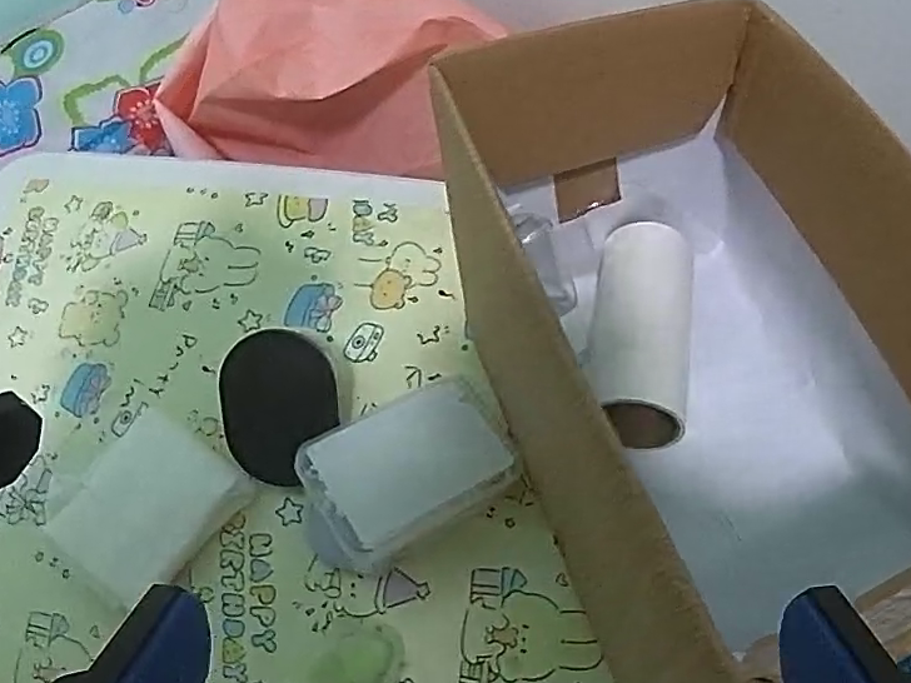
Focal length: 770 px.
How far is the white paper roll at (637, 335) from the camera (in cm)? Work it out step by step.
True size ≈ 4.2 cm
Edge pixels: (586, 334), (689, 337)
Size in the image = √((689 - 586)² + (337 - 334)²) = 103 px
Depth = focal length × true size / size in the image = 770 × 4.2 / 103 = 31.4 cm
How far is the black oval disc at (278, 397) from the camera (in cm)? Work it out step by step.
True size ≈ 6.2 cm
Edge pixels: (235, 459), (320, 337)
Size in the image = √((320 - 235)² + (459 - 337)²) = 149 px
Depth = focal length × true size / size in the image = 770 × 6.2 / 149 = 32.0 cm
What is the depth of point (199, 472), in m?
0.301
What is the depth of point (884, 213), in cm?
22.3
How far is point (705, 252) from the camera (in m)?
0.338
